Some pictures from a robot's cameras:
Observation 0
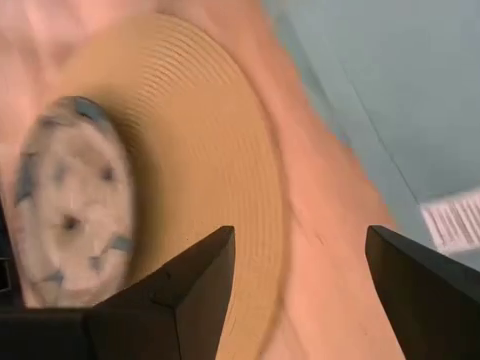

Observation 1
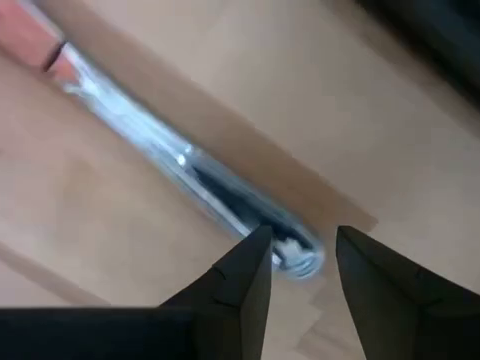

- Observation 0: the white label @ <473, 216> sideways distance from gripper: Right: 8.9 cm
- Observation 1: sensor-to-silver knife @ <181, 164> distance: 11.5 cm
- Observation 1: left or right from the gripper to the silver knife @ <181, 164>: Left
